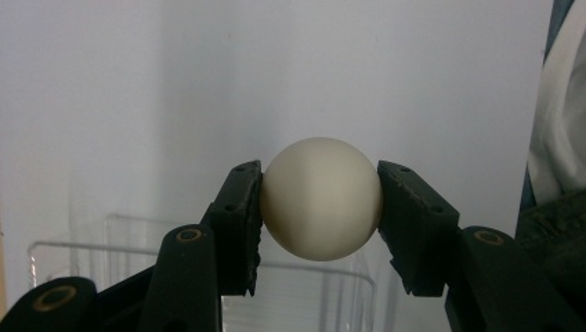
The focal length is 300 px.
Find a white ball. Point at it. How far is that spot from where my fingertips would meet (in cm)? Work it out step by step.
Where the fingertips would meet: at (318, 186), depth ≈ 11.4 cm
White ball: at (319, 188), depth ≈ 7.7 cm
Forward = object depth - fingertip depth = 7.7 - 11.4 = -3.7 cm
Right of the fingertips ≈ -0.3 cm
Down from the fingertips ≈ -0.2 cm
Straight-line distance = √(forward² + right² + down²) = √((-3.7)² + (-0.3)² + (-0.2)²) = 3.7 cm
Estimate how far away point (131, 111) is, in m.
0.286
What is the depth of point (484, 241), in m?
0.058
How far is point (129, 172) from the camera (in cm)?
29.6
